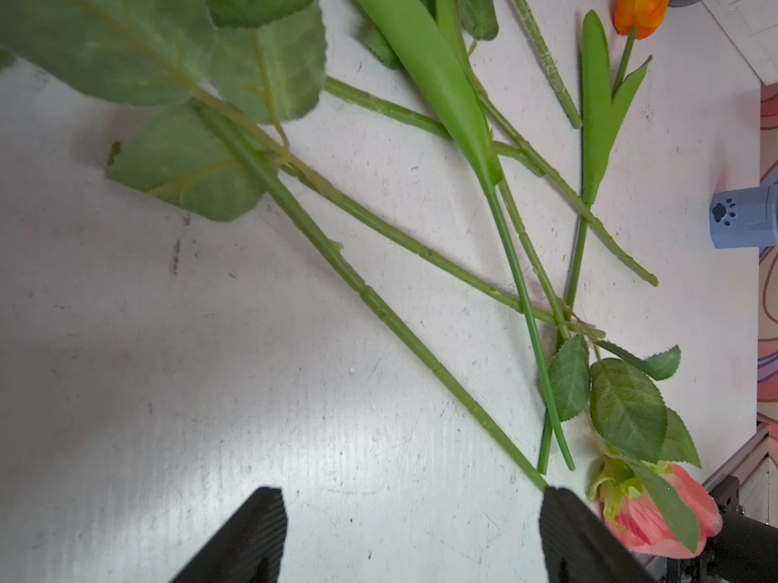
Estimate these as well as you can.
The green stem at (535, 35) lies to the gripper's right.
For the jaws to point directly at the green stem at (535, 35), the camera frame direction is up.
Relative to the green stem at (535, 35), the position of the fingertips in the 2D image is lower.
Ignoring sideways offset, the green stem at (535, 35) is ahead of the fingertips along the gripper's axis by 7.5 inches.
